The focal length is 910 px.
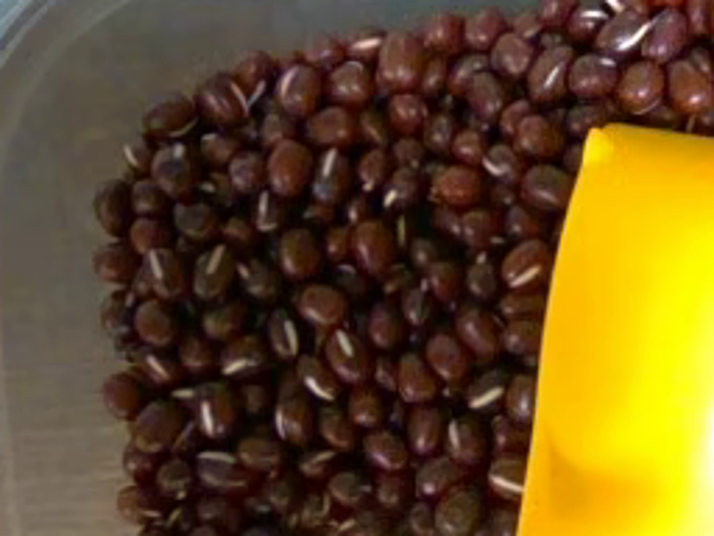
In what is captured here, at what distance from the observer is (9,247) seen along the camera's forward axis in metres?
0.20

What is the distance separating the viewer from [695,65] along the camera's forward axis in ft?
0.40

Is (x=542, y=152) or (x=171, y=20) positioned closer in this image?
(x=542, y=152)

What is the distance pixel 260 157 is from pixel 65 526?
3.72 inches

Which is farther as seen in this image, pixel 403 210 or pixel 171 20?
pixel 171 20

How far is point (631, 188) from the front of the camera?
107 millimetres

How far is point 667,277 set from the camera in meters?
0.10

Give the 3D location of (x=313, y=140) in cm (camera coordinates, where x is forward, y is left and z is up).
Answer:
(13.5, 0.5, 1.8)

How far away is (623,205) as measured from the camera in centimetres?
10.6

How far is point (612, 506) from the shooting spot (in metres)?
0.10

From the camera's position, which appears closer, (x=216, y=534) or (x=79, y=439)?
(x=216, y=534)

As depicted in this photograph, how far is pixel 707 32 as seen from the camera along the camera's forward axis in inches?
4.85

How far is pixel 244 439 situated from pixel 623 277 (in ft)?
0.20

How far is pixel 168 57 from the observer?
0.20 meters

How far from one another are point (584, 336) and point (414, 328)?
3.1cm

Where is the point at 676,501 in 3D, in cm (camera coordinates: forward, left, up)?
(9.9, -3.7, -2.7)

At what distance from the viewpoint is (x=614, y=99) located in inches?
4.86

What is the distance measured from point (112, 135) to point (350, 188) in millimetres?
80

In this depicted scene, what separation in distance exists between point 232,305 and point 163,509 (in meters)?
0.03

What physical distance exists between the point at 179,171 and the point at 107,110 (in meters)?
0.07

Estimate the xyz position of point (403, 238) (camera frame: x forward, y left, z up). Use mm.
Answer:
(131, -7, 4)
